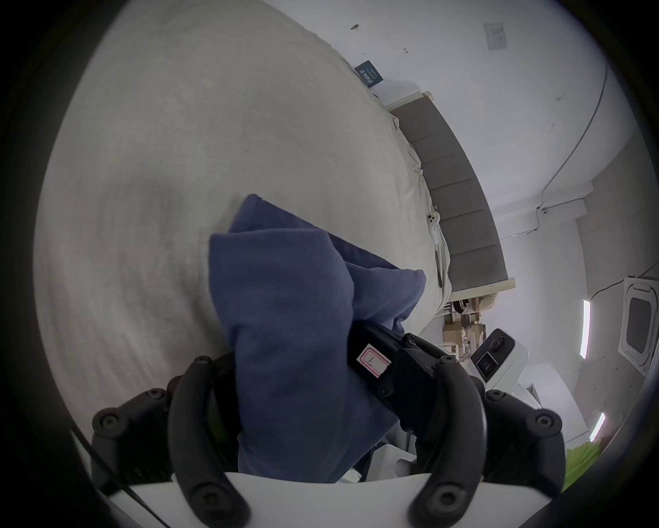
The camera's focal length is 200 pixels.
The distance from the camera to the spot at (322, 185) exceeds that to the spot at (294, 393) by 4.0 inches.
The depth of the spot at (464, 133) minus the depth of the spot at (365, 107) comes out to 24.5 inches.
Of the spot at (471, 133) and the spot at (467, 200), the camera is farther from the spot at (471, 133).
